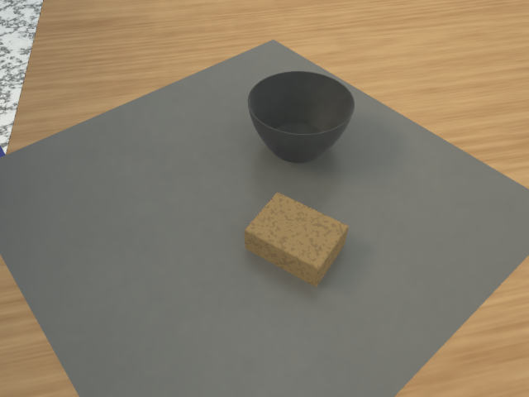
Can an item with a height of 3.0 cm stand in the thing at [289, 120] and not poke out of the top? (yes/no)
Yes
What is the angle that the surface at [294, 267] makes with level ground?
Approx. 90°
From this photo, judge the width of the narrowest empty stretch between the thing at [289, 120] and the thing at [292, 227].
Approx. 4.4 cm
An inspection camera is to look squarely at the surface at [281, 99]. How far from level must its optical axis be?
Approx. 23°
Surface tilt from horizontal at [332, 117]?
Approx. 64°
